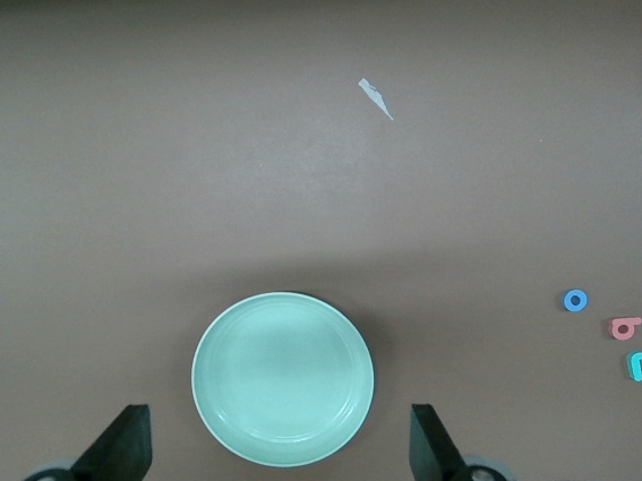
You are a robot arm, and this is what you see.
- How far forward, along the gripper's axis, is the green plate at pixel x=283, y=379 from the tips of the jaws in cm? Reply in plain English.
- Projected onto the approach axis, the distance from the fingertips to the green plate at pixel x=283, y=379 comes to 32.4 centimetres.
